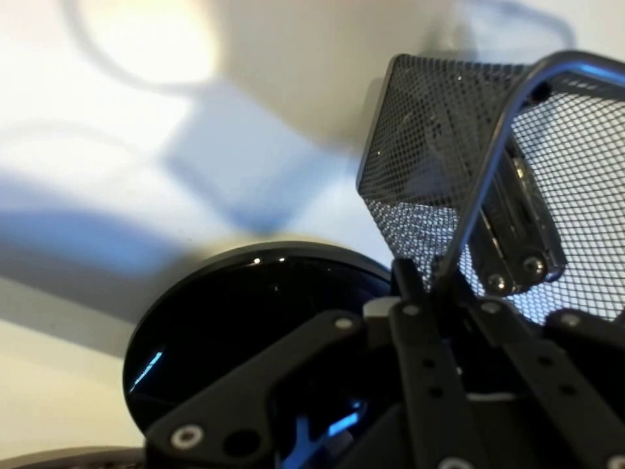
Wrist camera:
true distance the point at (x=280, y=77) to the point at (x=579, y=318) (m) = 0.175
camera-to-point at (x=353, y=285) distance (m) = 0.278
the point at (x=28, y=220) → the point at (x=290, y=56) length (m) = 0.155
